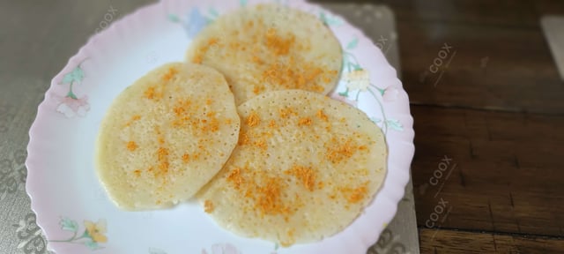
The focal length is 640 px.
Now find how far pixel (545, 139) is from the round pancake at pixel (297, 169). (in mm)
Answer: Roughly 203 millimeters in a straight line.
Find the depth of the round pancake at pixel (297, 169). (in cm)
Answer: 41.6 centimeters from the camera.
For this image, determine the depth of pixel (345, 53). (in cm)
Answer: Around 48.2 centimeters.
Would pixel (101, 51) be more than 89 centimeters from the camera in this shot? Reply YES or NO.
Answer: NO.
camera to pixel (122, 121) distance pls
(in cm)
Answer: Pixel (122, 121) sits about 43.7 centimeters away.
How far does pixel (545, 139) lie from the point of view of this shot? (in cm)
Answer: Around 48.7 centimeters.
